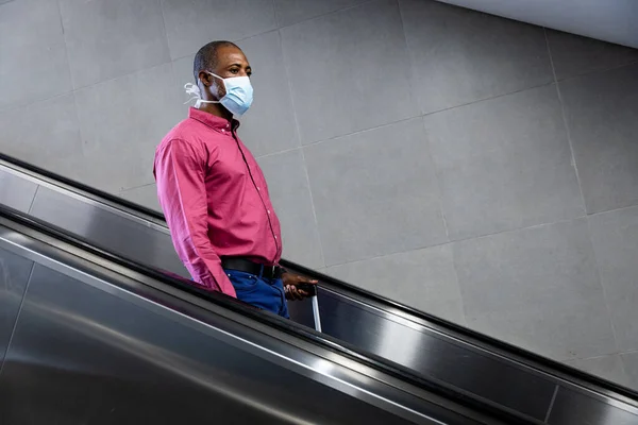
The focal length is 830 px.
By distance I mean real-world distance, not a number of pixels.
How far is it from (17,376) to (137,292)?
505 mm

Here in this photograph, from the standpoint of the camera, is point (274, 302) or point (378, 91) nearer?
point (274, 302)

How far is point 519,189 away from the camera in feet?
18.7

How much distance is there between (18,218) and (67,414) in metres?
0.72

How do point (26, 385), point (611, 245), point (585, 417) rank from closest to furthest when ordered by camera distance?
point (26, 385), point (585, 417), point (611, 245)

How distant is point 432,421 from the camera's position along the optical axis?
215cm

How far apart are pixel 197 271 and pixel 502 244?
132 inches

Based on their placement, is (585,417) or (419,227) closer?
(585,417)

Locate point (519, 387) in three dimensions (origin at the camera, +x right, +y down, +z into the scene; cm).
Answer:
(87, 76, 360)

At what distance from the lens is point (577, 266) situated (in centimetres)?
557

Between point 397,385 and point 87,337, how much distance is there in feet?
3.36

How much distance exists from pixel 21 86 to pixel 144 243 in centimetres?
264

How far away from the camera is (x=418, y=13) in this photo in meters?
5.98

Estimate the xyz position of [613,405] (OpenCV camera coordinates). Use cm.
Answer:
(120, 79, 338)

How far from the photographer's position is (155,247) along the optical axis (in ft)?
16.5

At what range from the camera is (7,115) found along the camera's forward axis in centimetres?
696

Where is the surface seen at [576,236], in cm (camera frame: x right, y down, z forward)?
(174, 16, 557)

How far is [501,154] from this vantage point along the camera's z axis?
5770mm

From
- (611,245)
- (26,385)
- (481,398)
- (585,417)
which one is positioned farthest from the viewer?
(611,245)

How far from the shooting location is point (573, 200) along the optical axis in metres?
5.59

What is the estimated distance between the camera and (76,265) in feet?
8.88

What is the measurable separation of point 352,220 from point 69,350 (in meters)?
3.56

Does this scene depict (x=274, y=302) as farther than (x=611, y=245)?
No
